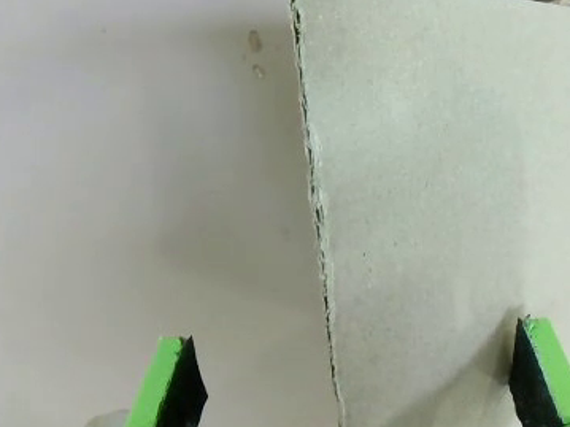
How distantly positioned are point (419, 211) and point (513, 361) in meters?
0.050

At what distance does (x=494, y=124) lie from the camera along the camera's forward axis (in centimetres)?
12.6

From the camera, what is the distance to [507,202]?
0.431 feet

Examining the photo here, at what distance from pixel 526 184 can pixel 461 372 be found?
0.049 m

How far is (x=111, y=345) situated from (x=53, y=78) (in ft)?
0.457

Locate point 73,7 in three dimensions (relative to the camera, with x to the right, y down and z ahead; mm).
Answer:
(-103, -98, 254)

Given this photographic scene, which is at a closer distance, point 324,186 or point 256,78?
point 324,186

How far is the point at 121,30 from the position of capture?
0.845ft

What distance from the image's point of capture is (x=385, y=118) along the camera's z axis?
113 mm

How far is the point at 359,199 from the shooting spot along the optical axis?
114 mm

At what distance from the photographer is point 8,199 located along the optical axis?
272 millimetres

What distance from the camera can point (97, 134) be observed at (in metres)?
0.267

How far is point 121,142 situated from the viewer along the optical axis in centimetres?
26.8

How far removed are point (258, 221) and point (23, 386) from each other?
0.166 m

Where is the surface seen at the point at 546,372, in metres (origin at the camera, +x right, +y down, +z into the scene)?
(0.056, 0.035, 0.112)

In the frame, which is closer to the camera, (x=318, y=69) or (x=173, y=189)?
(x=318, y=69)

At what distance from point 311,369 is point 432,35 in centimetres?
21.7

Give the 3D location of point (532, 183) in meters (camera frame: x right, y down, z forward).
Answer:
(0.062, -0.007, 0.135)

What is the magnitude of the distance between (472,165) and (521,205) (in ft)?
0.067

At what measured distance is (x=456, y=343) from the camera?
0.428 feet

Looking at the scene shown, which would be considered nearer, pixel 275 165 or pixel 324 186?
pixel 324 186
